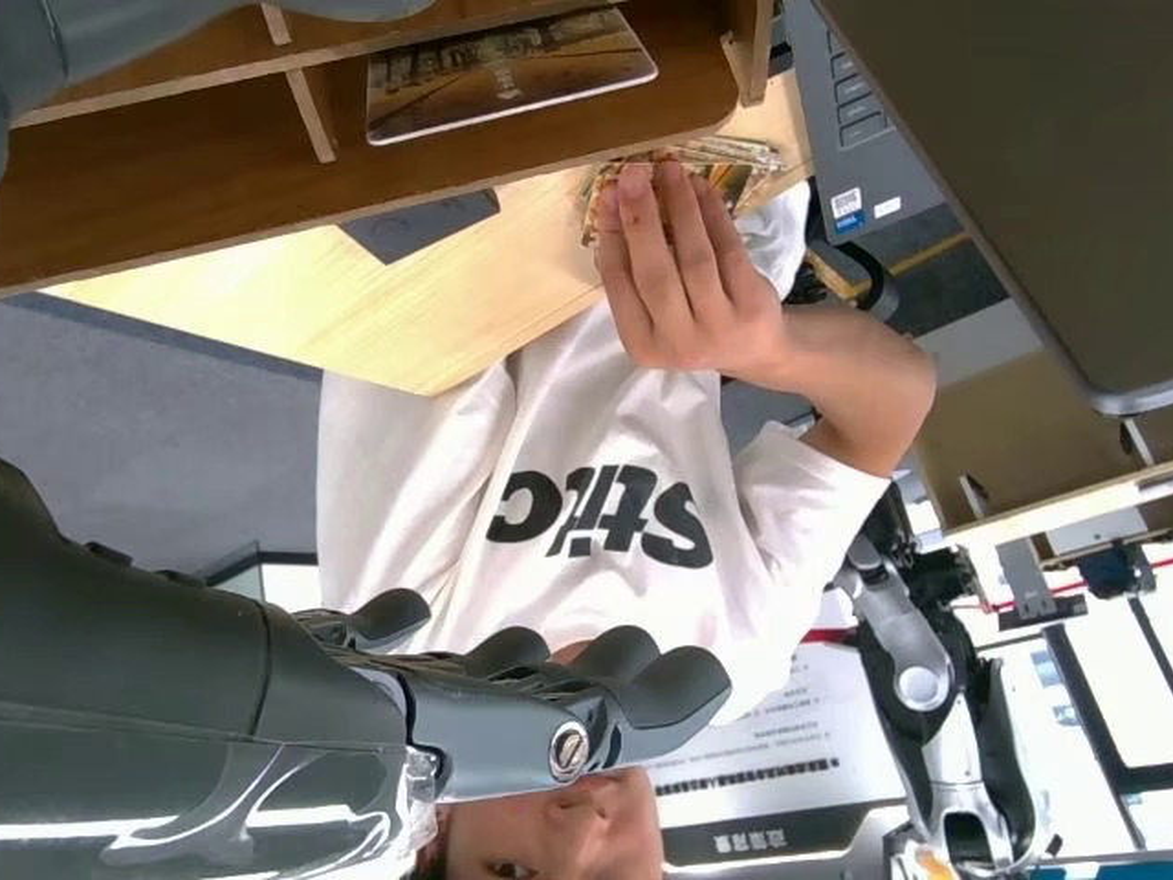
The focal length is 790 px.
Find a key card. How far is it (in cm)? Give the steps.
Position in the image: (510, 76)
Opposite edges: (368, 101), (640, 40)
Size in the image = √((640 − 368)² + (101 − 40)²) = 279 px
Actual size ≈ 5.6 cm
Distance = focal length × actual size / size in the image = 790 × 5.6 / 279 = 15.9 cm
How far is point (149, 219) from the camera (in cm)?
19.7
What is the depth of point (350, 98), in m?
0.198
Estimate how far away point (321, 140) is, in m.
0.180
